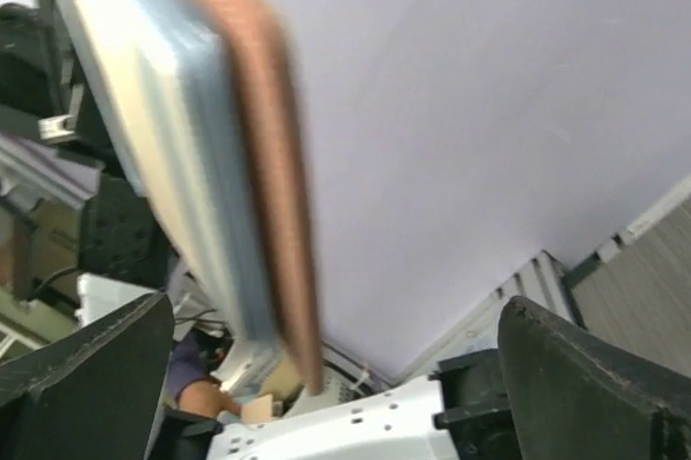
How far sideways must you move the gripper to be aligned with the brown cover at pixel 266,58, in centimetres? left 0.7
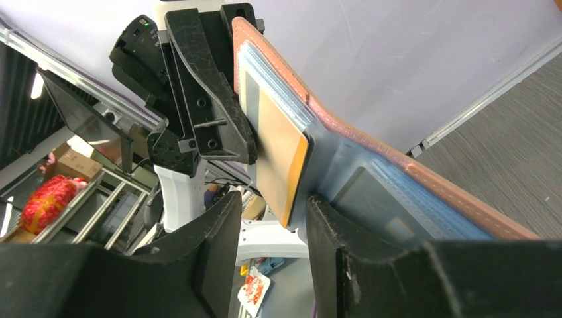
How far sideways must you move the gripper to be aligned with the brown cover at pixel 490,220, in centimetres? right 6.3
